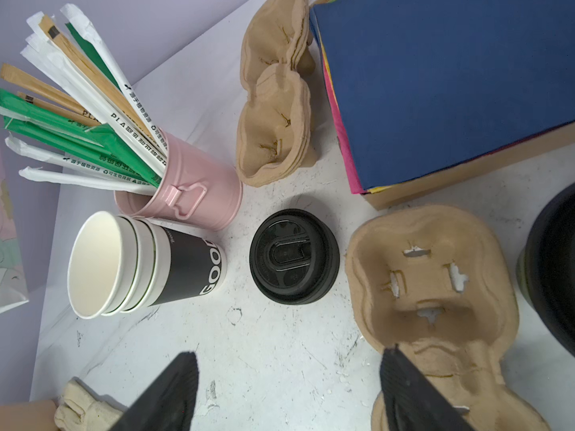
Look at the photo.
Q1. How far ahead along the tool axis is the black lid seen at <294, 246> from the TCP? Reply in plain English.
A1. About 6.2 in, forward only.

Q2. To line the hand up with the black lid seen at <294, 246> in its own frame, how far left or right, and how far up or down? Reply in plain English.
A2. It's 0.3 in to the right and 2.2 in down.

